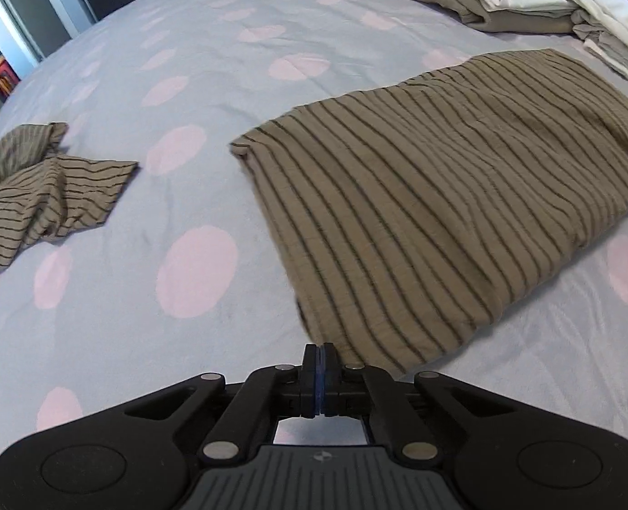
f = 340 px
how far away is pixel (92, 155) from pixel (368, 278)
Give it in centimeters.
39.2

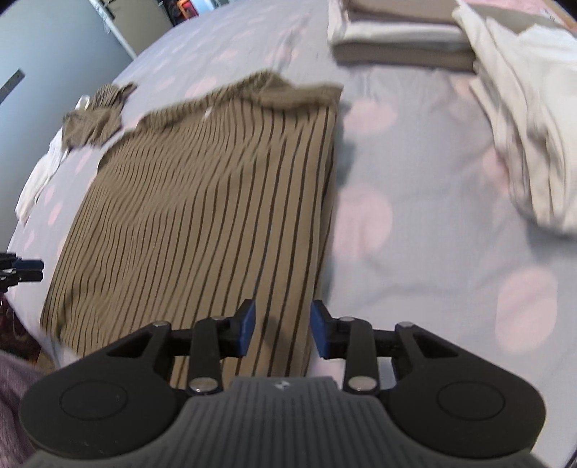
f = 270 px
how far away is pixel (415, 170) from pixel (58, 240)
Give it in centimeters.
61.7

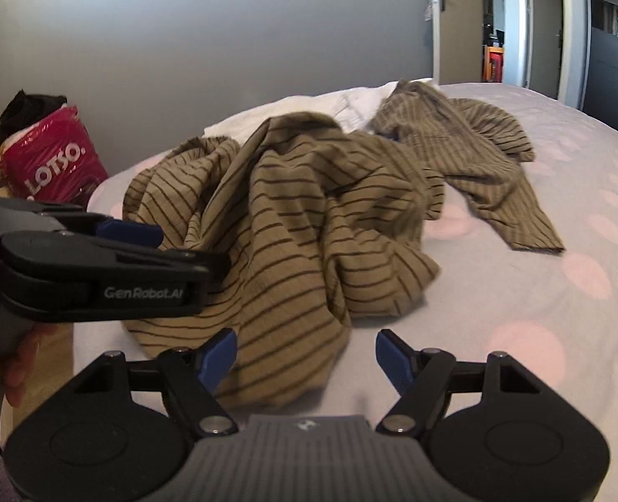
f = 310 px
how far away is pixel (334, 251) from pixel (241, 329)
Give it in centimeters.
8.2

